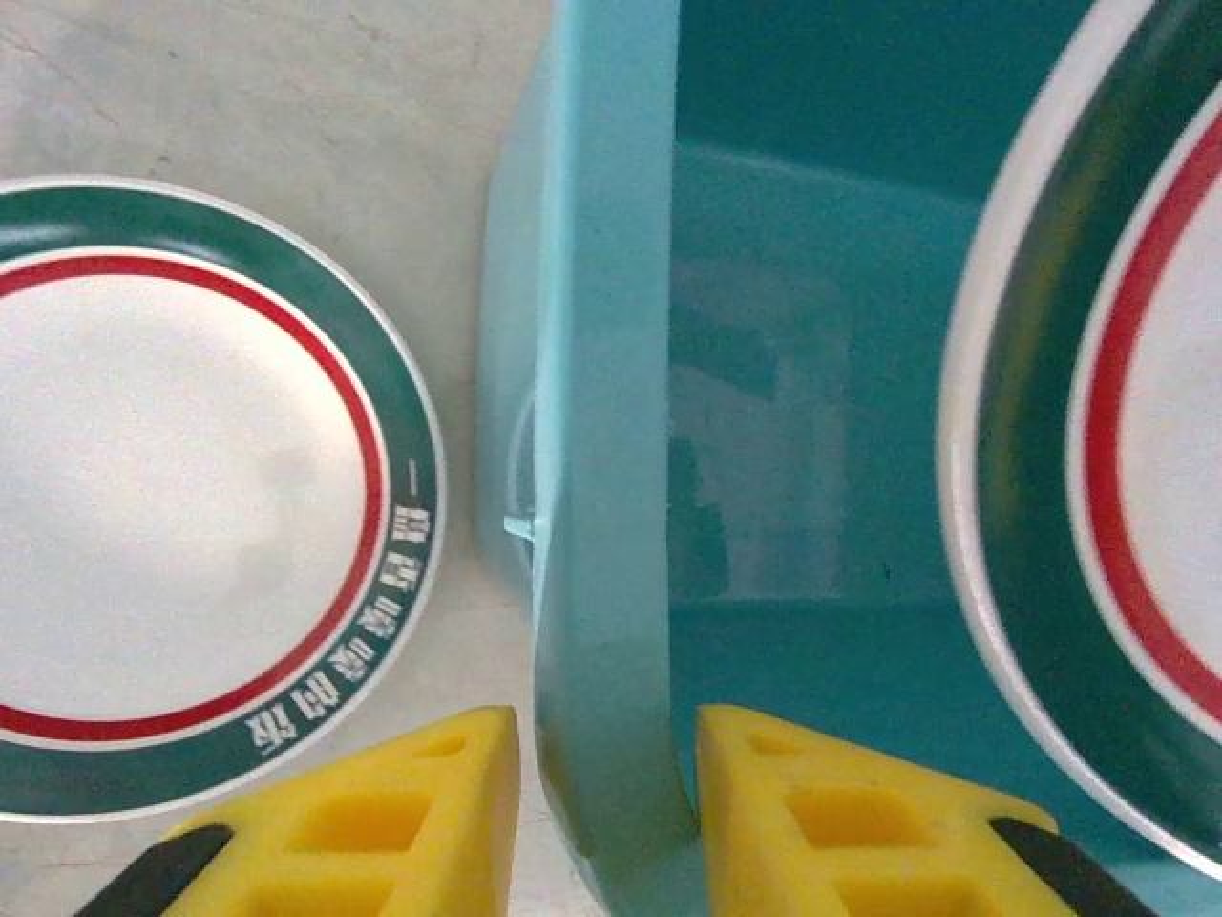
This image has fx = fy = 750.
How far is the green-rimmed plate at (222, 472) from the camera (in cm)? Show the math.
Actual span ~ 17.7 cm
Edges: (222, 201), (222, 786)
Span in pixels = 786 - 201 = 585 px
Distance from the camera = focal length * actual span / span in pixels = 750 * 17.7 / 585 = 22.7 cm
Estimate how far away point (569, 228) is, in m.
0.084
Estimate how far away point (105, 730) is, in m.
0.221
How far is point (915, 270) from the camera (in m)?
0.307
